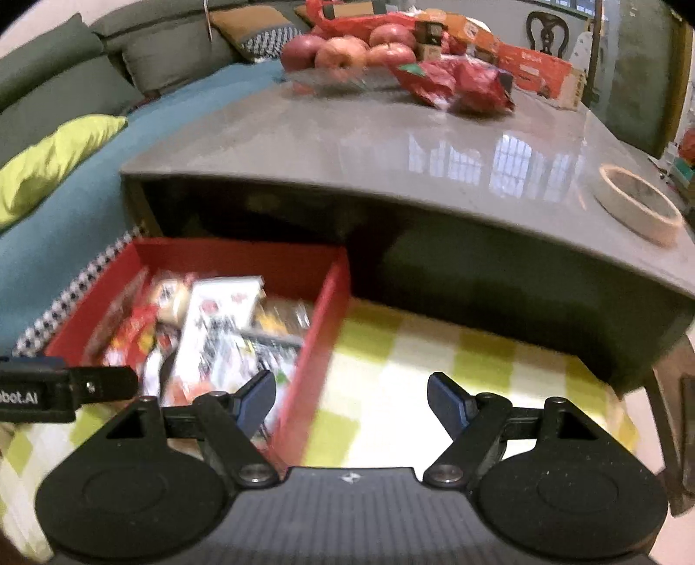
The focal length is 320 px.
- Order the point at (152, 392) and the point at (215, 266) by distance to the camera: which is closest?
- the point at (152, 392)
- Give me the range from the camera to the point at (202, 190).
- 11.2 in
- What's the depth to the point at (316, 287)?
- 12.5 in
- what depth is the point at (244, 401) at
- 3.9 in
